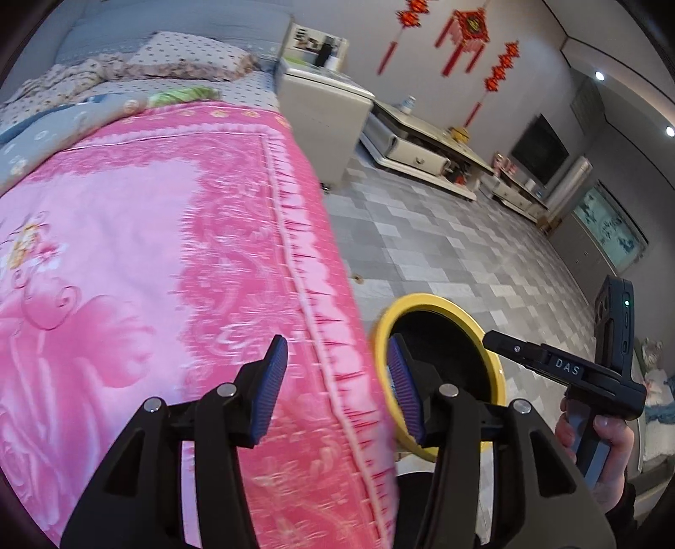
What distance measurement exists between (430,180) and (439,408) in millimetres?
2330

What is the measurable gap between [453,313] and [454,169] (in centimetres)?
229.3

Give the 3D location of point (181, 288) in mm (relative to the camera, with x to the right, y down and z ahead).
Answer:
(-151, 13, 216)

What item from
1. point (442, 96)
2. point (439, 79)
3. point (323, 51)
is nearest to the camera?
point (323, 51)

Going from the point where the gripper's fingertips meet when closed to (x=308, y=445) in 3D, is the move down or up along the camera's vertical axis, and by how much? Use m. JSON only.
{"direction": "down", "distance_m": 0.094}

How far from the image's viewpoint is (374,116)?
1975 mm

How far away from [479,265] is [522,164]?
277.7cm

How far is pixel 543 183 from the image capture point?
3.322m

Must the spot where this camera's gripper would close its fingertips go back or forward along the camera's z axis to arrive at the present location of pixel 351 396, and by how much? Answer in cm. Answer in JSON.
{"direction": "forward", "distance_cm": 8.1}

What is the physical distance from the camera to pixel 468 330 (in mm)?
423

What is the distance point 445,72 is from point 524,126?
158.9 cm

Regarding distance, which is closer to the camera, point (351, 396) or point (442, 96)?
point (351, 396)

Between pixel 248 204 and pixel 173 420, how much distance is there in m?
0.306

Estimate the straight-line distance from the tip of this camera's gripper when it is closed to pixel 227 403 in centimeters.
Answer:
7.1

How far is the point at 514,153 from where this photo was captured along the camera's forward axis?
2.794 meters

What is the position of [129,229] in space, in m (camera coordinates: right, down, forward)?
(-0.256, -0.054, 0.237)

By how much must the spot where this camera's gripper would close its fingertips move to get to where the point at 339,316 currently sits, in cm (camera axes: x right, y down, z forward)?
(0.1, 0.9, 13.7)

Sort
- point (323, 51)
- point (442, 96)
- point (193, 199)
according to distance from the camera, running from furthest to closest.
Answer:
point (442, 96), point (323, 51), point (193, 199)

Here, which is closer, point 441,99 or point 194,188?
point 194,188

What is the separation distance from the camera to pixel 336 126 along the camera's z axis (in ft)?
3.656

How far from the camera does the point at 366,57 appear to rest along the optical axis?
1.670 m

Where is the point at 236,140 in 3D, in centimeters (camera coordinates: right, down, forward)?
(-19.9, -26.2, 43.1)

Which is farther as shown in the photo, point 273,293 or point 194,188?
point 194,188

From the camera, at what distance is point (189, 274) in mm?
229

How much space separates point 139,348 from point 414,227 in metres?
1.559

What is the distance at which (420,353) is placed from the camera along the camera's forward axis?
442mm

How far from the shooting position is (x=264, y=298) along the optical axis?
24.1 cm
